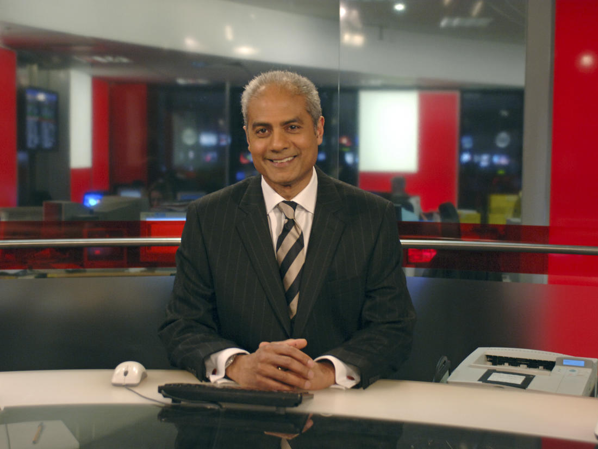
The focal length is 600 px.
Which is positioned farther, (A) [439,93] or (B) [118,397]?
(A) [439,93]

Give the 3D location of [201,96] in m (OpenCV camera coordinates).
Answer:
(-0.69, -0.92, 4.30)

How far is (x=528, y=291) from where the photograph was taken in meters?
2.96

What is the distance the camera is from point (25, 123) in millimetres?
4159

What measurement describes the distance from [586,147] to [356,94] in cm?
146

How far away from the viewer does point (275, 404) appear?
1.11 metres

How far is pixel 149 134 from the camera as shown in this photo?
429 centimetres

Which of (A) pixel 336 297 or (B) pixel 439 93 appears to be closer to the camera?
(A) pixel 336 297

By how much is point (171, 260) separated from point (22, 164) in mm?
1557

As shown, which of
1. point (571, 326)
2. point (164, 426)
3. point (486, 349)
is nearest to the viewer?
point (164, 426)

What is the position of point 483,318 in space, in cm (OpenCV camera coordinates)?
(92, 47, 302)

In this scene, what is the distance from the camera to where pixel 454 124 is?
13.0 feet

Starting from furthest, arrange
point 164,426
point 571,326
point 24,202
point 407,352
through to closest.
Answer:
point 24,202
point 571,326
point 407,352
point 164,426

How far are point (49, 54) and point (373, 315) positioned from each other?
11.6 ft

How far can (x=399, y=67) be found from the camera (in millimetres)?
4034

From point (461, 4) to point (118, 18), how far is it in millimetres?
2293

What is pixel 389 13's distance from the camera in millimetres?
3943

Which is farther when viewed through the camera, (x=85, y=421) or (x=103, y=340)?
(x=103, y=340)

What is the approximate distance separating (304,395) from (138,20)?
3.62 metres

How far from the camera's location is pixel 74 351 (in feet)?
9.70

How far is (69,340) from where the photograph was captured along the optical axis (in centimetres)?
295

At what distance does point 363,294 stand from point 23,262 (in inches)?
89.1

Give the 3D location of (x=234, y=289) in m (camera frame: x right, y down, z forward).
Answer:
(-0.17, 0.17, 1.55)
